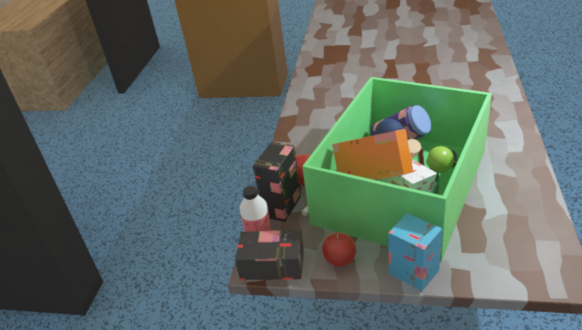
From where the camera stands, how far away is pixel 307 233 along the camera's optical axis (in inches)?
48.01

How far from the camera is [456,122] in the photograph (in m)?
1.360

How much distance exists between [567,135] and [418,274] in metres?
1.901

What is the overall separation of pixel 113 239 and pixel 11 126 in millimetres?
864

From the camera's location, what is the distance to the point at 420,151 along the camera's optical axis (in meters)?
1.386

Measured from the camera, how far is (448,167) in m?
1.246

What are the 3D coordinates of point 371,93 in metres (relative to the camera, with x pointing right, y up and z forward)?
(0.212, 0.189, 1.413)

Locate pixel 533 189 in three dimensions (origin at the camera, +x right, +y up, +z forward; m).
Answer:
(0.555, -0.055, 1.250)

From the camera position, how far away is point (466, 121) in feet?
4.411

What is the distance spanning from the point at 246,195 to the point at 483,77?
936 millimetres

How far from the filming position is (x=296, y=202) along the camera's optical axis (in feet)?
4.256

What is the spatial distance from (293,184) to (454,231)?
0.373m

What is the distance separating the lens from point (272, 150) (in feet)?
4.014

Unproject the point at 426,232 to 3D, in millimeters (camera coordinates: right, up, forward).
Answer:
(255, -127, 1019)

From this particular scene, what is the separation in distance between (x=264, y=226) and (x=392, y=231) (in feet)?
0.928

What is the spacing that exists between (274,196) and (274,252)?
0.158 m

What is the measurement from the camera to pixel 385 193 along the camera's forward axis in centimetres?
107.3

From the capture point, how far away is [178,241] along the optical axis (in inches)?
90.70
